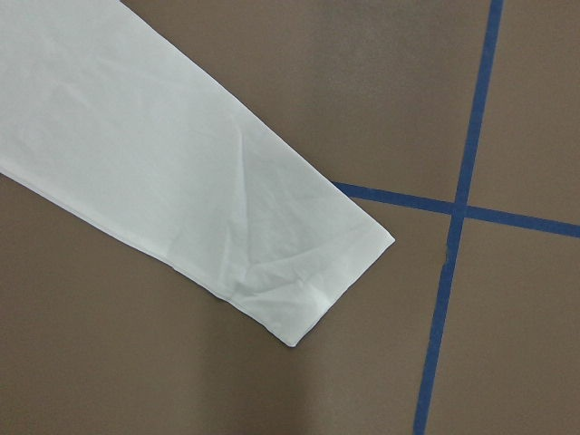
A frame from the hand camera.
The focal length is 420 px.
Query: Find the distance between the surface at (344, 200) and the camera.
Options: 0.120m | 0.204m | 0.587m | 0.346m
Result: 0.346m
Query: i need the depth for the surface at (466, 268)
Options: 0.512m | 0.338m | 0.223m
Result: 0.338m
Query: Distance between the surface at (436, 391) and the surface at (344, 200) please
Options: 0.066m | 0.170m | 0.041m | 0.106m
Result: 0.170m
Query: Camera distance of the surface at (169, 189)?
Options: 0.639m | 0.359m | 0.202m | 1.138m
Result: 0.359m
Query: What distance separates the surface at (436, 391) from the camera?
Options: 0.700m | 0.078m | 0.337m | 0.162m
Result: 0.337m
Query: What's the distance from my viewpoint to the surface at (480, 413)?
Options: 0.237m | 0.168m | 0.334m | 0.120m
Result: 0.334m
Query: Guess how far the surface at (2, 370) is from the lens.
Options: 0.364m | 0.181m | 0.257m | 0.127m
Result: 0.364m
